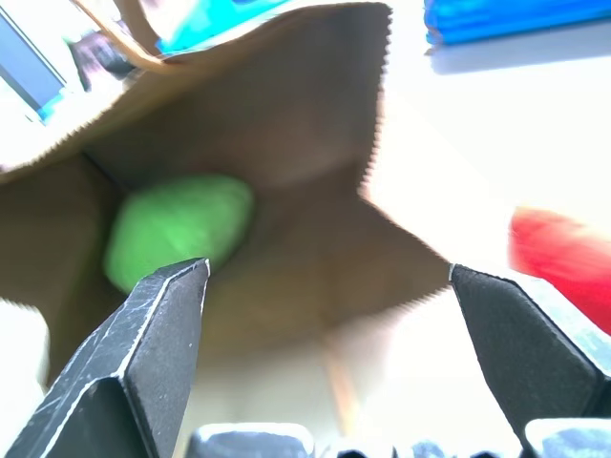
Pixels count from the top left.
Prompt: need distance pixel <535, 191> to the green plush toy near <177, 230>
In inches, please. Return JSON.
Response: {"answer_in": 7.8}

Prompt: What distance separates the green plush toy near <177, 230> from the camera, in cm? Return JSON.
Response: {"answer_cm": 20.6}

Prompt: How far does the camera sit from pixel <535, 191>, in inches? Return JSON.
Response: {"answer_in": 8.1}

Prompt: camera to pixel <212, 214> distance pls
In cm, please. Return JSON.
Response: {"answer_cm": 21.7}

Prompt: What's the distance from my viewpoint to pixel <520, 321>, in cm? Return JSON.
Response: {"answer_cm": 7.5}

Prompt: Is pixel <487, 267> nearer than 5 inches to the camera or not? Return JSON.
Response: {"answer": true}

